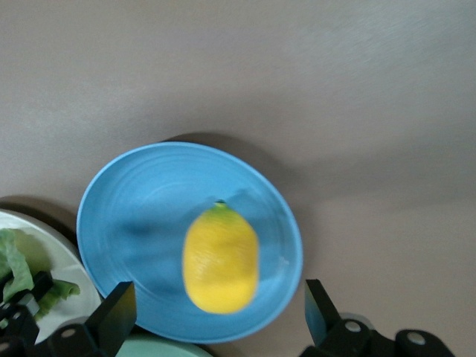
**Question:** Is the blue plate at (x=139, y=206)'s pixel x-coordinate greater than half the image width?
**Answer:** no

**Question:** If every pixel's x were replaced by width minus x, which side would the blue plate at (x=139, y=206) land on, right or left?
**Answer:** right

